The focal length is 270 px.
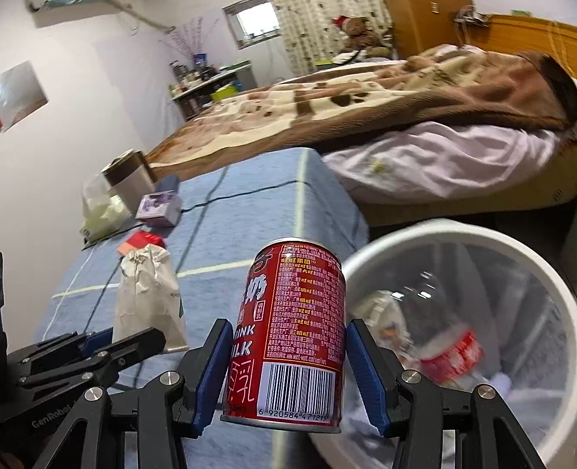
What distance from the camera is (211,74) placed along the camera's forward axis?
226.1cm

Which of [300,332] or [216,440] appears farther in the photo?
[216,440]

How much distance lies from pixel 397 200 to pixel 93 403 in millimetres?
583

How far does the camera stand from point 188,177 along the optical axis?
705mm

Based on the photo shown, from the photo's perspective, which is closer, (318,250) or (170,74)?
(318,250)

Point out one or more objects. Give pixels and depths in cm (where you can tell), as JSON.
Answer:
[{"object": "white trash bin", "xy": [554, 284]}, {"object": "cup", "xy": [149, 293], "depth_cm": 16.4}, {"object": "plastic bottle", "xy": [450, 354], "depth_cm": 18.2}, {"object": "red milk can", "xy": [293, 332], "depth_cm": 9.4}]

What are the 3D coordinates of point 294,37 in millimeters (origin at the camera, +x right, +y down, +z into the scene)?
(59, -1871, 2039)

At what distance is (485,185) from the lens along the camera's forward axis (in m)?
0.45

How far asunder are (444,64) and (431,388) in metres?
1.02

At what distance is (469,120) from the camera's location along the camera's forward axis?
485 millimetres

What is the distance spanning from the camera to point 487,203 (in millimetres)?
513

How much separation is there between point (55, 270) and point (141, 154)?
1113mm

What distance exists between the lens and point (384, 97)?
2.517ft

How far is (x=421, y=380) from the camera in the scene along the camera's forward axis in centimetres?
6.8

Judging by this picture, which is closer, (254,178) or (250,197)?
(250,197)

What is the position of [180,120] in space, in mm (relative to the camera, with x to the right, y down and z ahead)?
(-1037, -1128, 2306)

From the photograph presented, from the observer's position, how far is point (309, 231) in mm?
312

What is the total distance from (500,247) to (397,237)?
0.347ft
